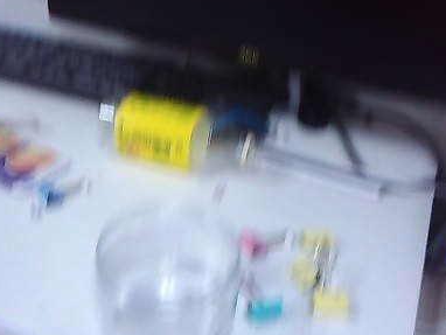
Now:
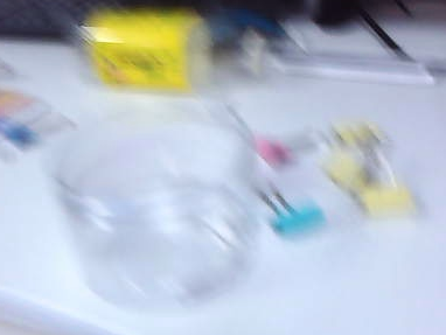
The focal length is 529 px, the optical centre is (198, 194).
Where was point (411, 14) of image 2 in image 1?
[373, 127]
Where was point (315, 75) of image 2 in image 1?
[291, 174]
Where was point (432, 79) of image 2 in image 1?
[379, 197]
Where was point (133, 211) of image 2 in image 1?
[139, 283]
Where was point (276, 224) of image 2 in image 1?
[246, 312]
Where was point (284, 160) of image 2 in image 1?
[257, 254]
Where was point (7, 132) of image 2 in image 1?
[36, 190]
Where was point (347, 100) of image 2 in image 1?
[312, 205]
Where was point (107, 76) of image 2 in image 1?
[123, 150]
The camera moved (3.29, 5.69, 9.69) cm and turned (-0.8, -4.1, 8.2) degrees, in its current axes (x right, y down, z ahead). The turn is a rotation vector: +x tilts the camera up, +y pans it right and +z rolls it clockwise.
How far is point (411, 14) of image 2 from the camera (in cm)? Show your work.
Match in image 1: (373, 127)
Lens distortion: small
With the camera's turn undone = (373, 127) rotated by (0.8, 4.1, -8.2) degrees = (404, 90)
Shift in y = 90 - 14 = 76 px
Pixels from centre = 90 - 194 = -104 px
Depth = (focal length * move down - pixels from centre * move ahead) / shift = (529 * 5.69 - (-104) * 9.69) / 76 = (3010.01 - (-1007.76)) / 76 = 4017.77 / 76 = 52.9 cm
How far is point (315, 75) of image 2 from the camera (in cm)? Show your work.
Match in image 1: (291, 174)
Lens distortion: small
With the camera's turn undone = (291, 174) rotated by (0.8, 4.1, -8.2) degrees = (326, 150)
Shift in y = 150 - 75 = 75 px
Pixels from centre = 150 - 194 = -44 px
Depth = (focal length * move down - pixels from centre * move ahead) / shift = (529 * 5.69 - (-44) * 9.69) / 75 = (3010.01 - (-426.36)) / 75 = 3436.37 / 75 = 45.8 cm
